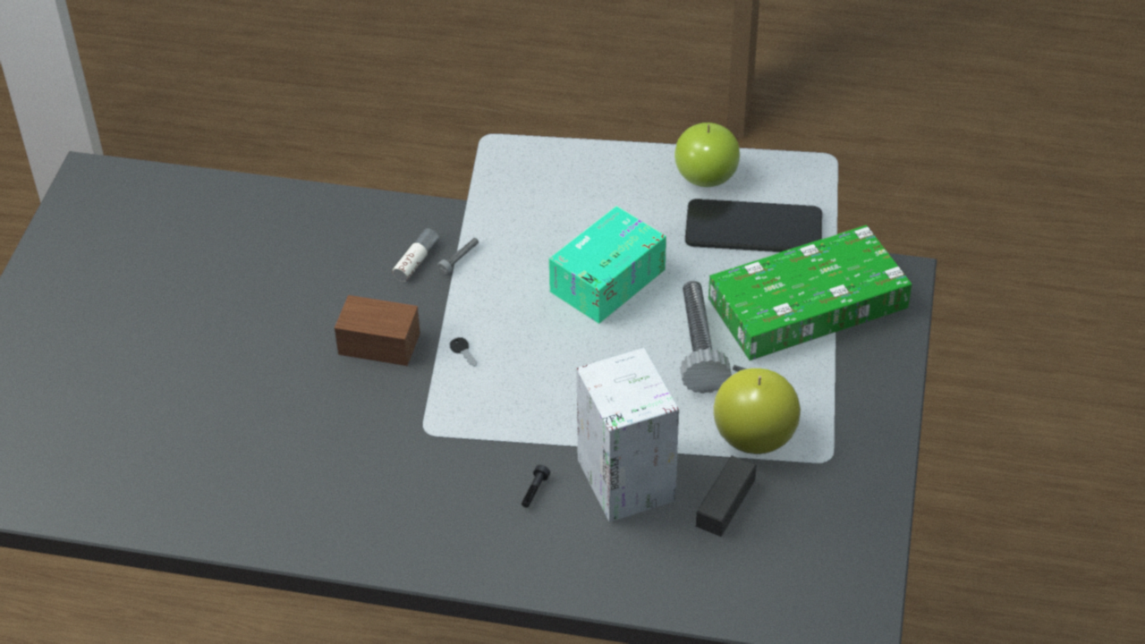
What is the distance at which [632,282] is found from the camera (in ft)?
6.512

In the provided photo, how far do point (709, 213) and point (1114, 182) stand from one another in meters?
1.638

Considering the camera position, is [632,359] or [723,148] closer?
[632,359]

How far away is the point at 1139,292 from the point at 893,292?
148.4 centimetres

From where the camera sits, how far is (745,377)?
1827 millimetres

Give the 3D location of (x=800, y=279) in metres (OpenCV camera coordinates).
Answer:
(0.226, -0.042, 1.965)

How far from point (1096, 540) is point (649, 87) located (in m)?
1.234

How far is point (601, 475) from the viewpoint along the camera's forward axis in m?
1.783

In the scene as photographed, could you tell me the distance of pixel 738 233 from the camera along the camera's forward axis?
2.050 m

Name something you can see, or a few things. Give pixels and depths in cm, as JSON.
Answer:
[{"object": "box", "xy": [627, 434], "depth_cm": 172.3}, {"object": "bolt", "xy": [702, 359], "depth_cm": 187.8}]

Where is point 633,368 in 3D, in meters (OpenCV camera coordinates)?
(0.055, 0.041, 1.759)

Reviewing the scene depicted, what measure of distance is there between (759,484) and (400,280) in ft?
1.444

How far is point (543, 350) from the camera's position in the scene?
1952 millimetres

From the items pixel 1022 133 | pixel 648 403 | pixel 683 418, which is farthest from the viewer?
pixel 1022 133

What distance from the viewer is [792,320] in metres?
1.927

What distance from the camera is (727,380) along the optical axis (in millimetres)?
1839

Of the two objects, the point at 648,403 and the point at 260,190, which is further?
the point at 260,190

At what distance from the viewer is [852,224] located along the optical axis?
342.3cm
